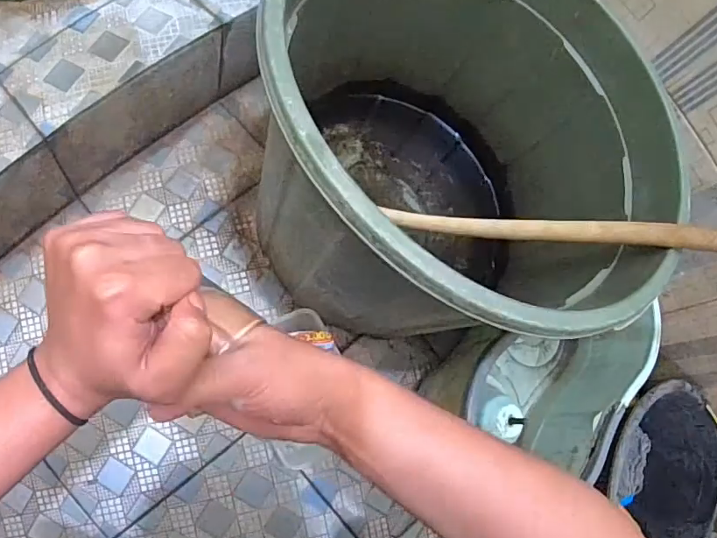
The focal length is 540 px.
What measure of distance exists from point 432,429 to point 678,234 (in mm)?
290

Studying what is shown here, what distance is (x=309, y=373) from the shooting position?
0.952 ft

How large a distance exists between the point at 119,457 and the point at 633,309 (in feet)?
1.95

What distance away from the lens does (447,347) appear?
0.76 m

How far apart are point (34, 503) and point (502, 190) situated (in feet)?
2.48

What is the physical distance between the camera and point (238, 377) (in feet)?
0.86

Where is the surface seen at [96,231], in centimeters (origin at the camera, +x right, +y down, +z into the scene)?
(-12.4, -2.1, 23.8)

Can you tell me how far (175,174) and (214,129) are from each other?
8.8cm

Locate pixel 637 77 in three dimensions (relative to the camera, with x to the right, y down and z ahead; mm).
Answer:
(306, -208, 493)

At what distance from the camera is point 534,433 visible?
72.4cm

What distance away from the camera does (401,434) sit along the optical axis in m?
0.29

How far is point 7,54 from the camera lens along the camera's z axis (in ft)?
1.65

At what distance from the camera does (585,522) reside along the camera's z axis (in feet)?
0.87

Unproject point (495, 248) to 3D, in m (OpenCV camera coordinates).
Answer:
(0.188, -0.031, 0.723)

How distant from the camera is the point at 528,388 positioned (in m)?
0.76

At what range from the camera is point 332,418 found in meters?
0.30
